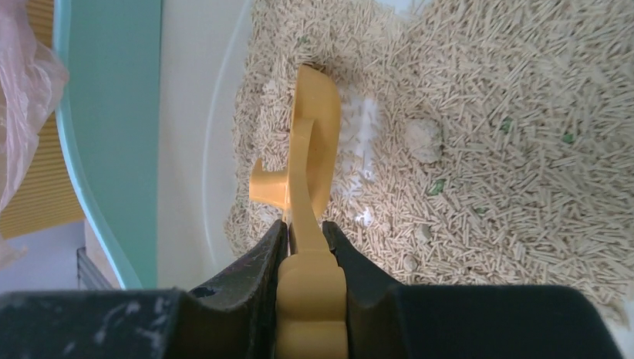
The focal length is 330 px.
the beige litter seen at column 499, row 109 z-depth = 6.9 in
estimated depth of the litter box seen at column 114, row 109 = 8.4 in
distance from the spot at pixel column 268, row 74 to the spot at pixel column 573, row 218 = 9.0 in
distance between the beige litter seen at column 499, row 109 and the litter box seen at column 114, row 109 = 9.0 in
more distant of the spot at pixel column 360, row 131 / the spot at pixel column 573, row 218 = The spot at pixel column 360, row 131
